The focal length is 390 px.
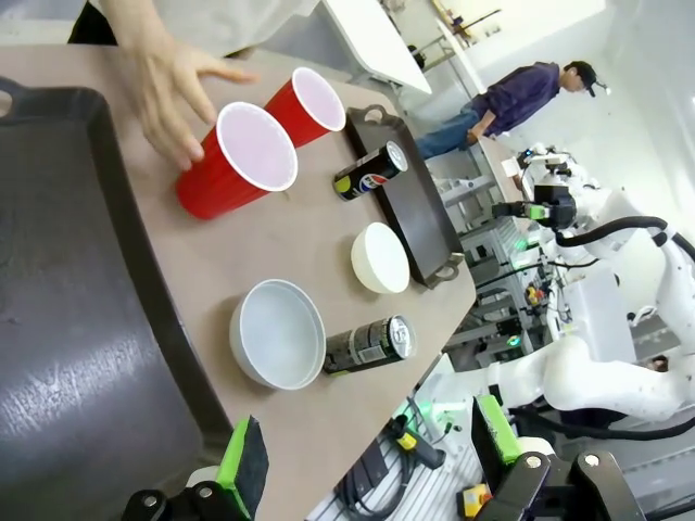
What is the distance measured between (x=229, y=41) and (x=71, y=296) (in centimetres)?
45.2

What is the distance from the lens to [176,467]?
29.9 cm

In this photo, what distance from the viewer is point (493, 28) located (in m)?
2.923

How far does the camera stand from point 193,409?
333mm

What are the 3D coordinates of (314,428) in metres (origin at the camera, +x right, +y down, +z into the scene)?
(-0.029, 0.190, 0.445)

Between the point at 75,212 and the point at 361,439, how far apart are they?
0.432 metres

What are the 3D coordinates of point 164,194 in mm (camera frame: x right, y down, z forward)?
(-188, -80, 392)

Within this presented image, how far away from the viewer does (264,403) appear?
1.334 feet

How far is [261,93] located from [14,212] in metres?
0.422

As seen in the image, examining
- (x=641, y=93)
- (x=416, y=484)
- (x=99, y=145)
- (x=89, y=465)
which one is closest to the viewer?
(x=89, y=465)

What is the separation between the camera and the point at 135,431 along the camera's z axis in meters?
0.281

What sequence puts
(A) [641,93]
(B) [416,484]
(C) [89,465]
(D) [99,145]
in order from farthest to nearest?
(A) [641,93]
(B) [416,484]
(D) [99,145]
(C) [89,465]

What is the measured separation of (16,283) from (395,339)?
0.362m

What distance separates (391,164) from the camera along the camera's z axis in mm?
566

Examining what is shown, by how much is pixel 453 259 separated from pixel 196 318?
0.645 metres

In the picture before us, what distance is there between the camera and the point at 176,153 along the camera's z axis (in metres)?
0.343

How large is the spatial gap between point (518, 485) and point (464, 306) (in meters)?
0.848

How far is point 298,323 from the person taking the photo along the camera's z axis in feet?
1.445

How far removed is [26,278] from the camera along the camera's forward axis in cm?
24.2

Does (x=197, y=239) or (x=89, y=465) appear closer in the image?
(x=89, y=465)

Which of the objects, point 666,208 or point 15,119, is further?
point 666,208

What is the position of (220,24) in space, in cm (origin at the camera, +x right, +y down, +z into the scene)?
(-16.9, -35.0, 47.1)

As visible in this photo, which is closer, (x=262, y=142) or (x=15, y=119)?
(x=15, y=119)
